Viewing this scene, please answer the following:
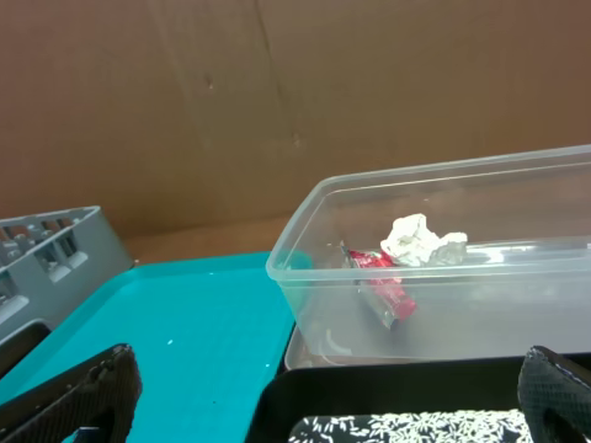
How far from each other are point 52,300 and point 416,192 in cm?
46.0

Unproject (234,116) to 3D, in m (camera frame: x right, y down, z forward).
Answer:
(-0.090, -0.158, 0.608)

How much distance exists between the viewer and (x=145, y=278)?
0.574 meters

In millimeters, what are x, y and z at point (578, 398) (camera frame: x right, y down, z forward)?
(52, 33, 69)

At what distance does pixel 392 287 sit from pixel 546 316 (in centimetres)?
10.1

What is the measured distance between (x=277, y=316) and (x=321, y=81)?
330 millimetres

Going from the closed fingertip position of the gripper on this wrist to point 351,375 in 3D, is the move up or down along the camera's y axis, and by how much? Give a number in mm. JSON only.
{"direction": "down", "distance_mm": 74}

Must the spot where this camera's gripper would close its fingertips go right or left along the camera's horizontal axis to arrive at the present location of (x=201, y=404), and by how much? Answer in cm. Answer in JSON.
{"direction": "left", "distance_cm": 8.6}

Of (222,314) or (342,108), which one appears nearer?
(222,314)

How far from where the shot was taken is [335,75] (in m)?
0.549

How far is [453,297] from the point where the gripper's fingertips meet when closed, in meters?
0.197

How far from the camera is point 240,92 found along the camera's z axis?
58.8 centimetres

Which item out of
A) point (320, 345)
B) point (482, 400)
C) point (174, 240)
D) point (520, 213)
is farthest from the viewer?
point (174, 240)

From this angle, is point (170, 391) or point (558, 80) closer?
point (170, 391)

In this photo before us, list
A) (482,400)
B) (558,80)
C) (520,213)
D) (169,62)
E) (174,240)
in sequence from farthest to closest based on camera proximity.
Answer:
(174,240), (169,62), (558,80), (520,213), (482,400)

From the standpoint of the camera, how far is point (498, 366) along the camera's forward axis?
0.249 metres

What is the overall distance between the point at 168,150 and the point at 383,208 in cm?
39.0

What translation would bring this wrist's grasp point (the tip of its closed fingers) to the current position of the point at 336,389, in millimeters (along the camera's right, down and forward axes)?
(22, 86, 191)

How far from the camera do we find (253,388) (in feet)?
1.122

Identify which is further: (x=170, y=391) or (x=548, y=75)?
(x=548, y=75)

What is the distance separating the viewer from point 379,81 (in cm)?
54.0

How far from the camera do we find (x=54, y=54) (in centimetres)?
62.4

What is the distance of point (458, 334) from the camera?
284 millimetres

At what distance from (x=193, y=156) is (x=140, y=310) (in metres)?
0.262

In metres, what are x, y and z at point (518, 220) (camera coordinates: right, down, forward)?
(0.232, -0.001, 0.396)

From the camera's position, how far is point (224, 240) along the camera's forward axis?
2.098 feet

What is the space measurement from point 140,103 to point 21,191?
0.325 metres
